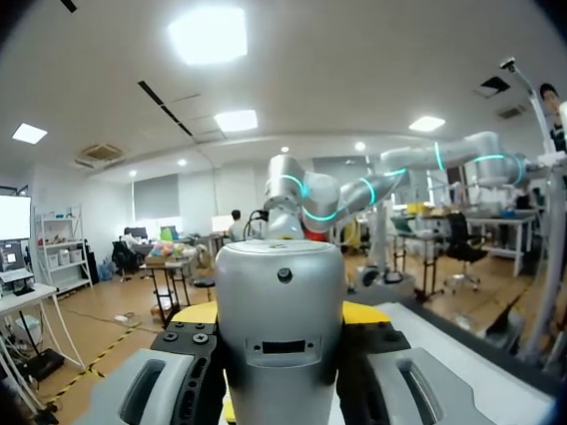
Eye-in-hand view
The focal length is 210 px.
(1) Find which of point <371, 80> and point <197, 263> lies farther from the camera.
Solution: point <197, 263>
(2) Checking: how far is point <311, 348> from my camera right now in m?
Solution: 0.07
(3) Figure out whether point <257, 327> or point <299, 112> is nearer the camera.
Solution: point <257, 327>
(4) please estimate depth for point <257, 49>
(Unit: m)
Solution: 1.54
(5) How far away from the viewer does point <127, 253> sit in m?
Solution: 3.89
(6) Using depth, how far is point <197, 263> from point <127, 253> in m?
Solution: 2.16
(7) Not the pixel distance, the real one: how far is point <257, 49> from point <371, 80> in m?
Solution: 1.50
